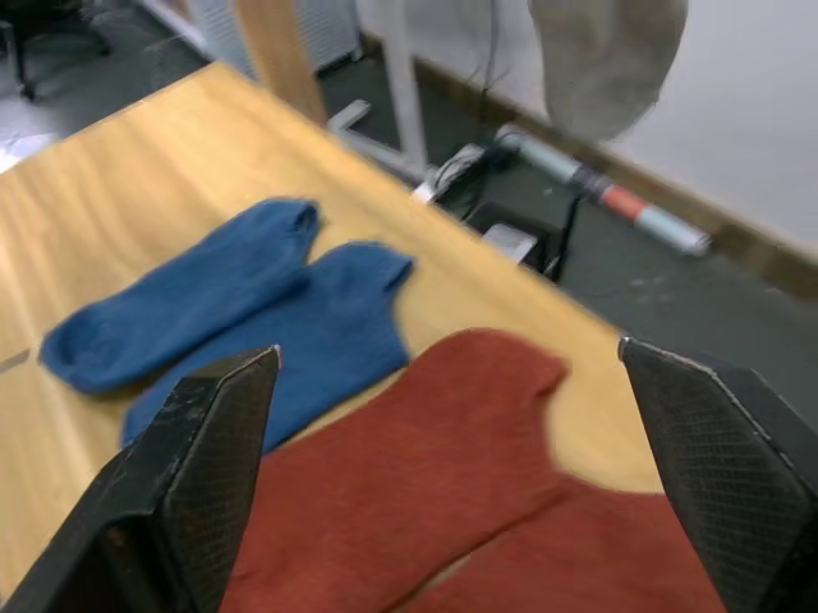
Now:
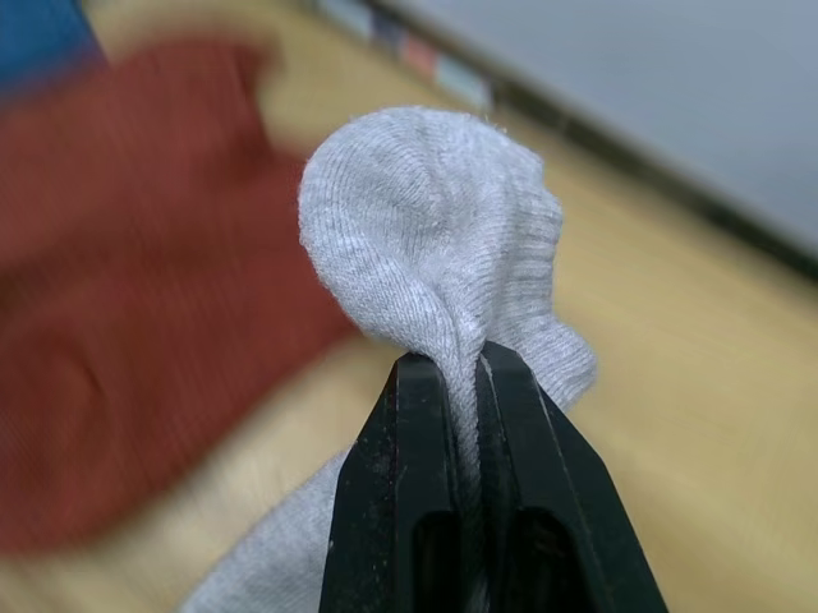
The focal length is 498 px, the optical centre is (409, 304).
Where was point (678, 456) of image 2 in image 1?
out of view
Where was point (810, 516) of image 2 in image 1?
out of view
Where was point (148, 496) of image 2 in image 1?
out of view
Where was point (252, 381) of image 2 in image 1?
out of view
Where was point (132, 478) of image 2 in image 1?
out of view
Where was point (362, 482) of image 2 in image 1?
on the gripper
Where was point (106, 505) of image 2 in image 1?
out of view
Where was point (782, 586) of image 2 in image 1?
out of view
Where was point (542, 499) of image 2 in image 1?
on the gripper
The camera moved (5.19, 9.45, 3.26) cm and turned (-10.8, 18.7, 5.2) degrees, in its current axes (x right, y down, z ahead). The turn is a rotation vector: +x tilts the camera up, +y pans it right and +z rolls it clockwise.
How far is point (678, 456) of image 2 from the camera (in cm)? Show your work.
Same point in image 1: out of view, so can't triangulate
Depth by eye ~ 16.9 cm
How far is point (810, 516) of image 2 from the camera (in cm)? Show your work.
Same point in image 1: out of view, so can't triangulate
Depth by eye ~ 16.5 cm
